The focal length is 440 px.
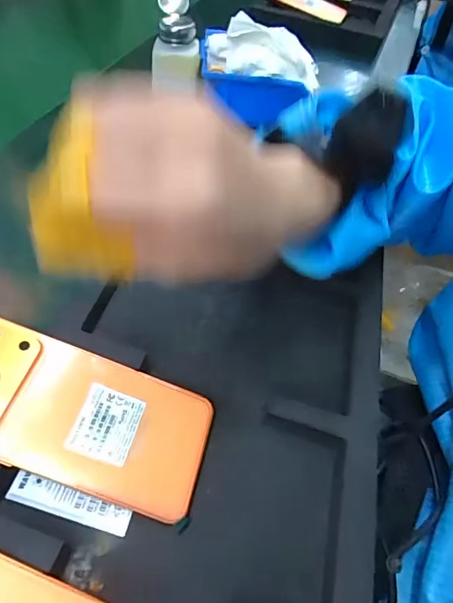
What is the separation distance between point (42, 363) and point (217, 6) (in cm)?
75.8

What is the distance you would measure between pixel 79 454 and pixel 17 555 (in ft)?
0.177

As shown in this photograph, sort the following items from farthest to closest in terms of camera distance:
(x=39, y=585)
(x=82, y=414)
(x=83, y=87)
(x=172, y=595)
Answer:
(x=82, y=414)
(x=172, y=595)
(x=39, y=585)
(x=83, y=87)

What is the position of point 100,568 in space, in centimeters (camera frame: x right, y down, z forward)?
(-6.8, 14.2, 24.3)

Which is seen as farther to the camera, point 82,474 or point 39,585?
point 82,474

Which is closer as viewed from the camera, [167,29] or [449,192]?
[449,192]

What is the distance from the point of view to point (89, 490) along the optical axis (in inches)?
9.81

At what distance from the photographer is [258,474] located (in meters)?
0.281

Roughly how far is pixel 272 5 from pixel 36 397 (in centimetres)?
68.1

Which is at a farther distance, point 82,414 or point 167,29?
point 167,29

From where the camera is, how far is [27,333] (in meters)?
0.278

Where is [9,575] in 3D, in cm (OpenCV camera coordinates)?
(-10.4, 13.1, 21.6)

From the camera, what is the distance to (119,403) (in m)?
0.275

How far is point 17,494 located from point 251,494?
0.448 feet

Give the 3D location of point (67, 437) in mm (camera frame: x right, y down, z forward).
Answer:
(-93, 79, 258)

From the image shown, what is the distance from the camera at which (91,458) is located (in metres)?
0.256

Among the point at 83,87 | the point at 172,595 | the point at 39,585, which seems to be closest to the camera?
the point at 83,87

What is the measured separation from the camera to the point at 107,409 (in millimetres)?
272

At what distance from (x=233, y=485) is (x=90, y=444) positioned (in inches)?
3.50

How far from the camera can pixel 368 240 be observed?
10.11 inches

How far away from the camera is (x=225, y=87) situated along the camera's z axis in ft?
1.554

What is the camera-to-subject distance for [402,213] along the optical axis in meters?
0.327

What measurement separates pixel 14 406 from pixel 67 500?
6.2cm
